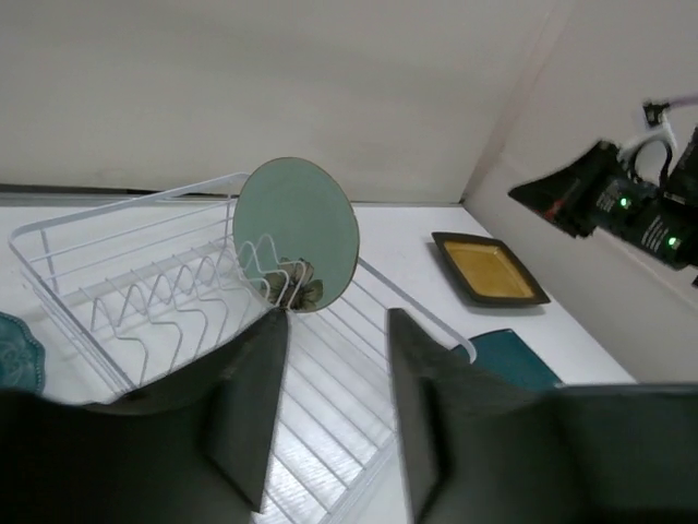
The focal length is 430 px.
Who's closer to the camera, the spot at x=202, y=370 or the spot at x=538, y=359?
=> the spot at x=202, y=370
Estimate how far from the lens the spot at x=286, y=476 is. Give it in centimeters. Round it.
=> about 43 centimeters
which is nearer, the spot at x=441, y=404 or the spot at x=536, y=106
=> the spot at x=441, y=404
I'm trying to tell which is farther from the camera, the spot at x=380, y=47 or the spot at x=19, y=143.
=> the spot at x=380, y=47
